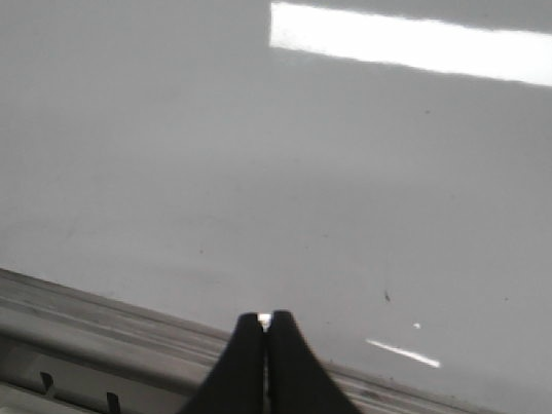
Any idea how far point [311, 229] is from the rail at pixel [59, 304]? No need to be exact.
about 88 mm
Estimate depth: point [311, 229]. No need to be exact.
about 170 mm
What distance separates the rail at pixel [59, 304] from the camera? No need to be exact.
about 166 mm
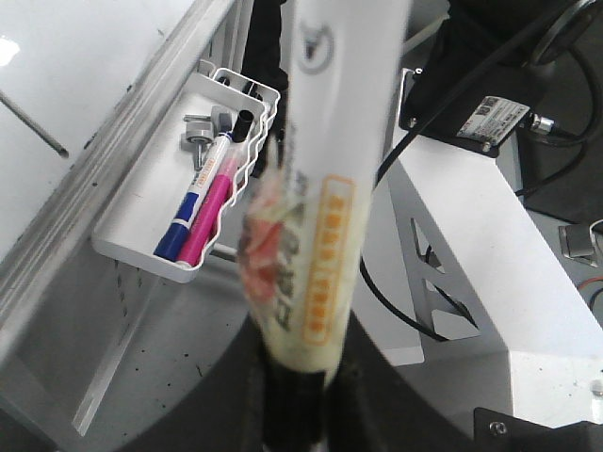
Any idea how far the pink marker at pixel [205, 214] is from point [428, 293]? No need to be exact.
about 237 mm
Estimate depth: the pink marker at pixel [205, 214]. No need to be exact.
about 374 mm
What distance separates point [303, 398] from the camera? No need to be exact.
about 91 mm
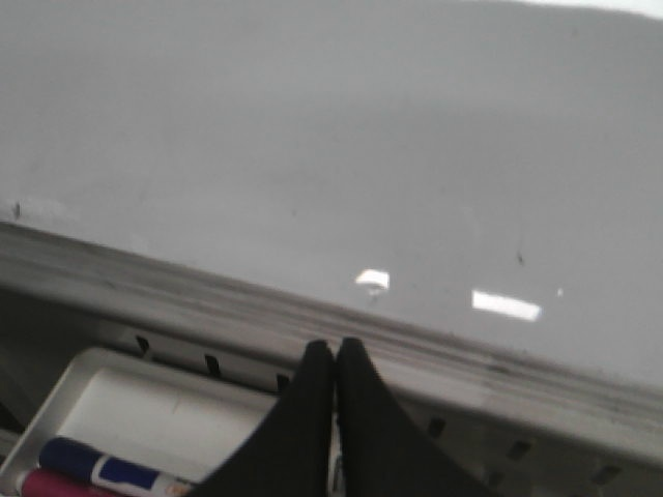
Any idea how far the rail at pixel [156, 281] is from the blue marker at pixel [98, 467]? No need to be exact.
about 148 mm
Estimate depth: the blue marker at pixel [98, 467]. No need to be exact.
about 238 mm
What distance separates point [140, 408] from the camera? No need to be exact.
about 273 mm
